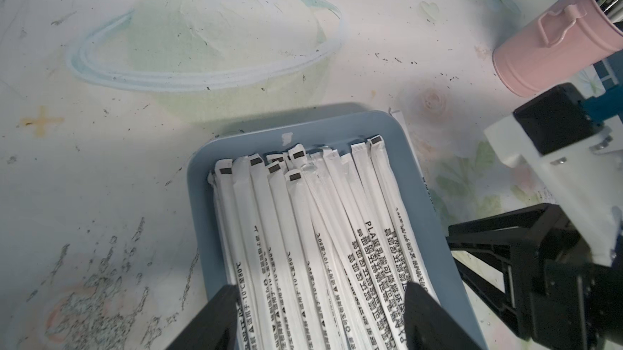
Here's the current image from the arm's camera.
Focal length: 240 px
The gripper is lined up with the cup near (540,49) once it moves 11.4 in to the right and 2.3 in up.
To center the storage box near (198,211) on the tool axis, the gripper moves 3.5 in to the left and 1.2 in down.
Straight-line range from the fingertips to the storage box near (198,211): 4.8 in.
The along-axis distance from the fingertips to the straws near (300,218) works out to 3.6 in.
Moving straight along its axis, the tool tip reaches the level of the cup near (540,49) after 10.8 in.
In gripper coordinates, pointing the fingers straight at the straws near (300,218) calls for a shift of 0.6 in to the left and 1.9 in down.
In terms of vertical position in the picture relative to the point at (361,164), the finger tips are further down.
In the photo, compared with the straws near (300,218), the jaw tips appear lower.
